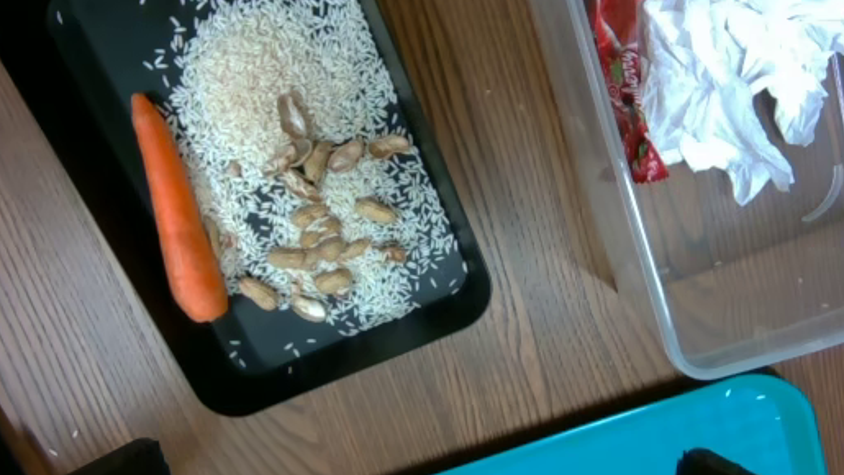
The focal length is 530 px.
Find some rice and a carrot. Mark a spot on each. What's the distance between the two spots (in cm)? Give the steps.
Rice: at (281, 41), depth ~ 29.7 cm
Carrot: at (194, 271), depth ~ 30.8 cm
Gap in the image plane ~ 13.9 cm
Depth gap = 30.8 - 29.7 = 1.1 cm
Distance = sqrt(gap in the image plane**2 + depth gap**2) = sqrt(13.9**2 + 1.1**2) = 13.9 cm
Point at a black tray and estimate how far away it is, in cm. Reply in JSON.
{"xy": [95, 146], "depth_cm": 30.6}
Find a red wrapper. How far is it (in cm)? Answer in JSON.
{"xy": [615, 43], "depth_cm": 27.1}
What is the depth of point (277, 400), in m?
0.343
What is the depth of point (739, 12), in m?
0.272
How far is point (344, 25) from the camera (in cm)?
29.6
